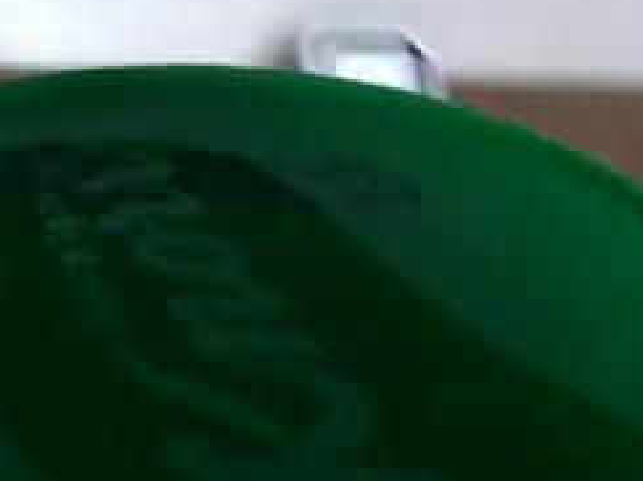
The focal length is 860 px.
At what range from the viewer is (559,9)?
623 mm

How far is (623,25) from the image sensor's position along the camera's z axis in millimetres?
654

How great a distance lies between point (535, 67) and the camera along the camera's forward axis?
674mm

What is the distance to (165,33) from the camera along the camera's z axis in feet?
1.807
